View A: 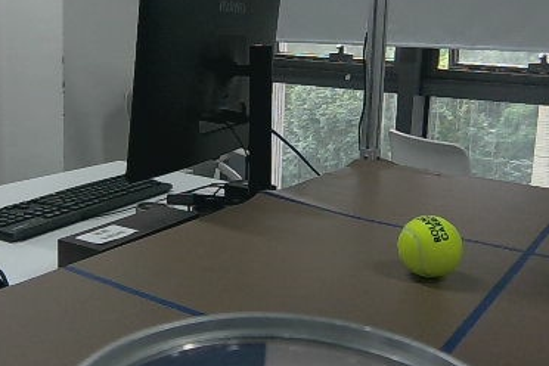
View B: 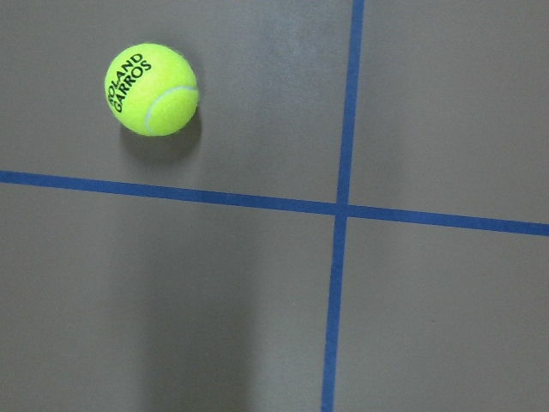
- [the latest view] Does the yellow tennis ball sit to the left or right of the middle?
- Left.
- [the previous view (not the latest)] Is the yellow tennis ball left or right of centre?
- Right.
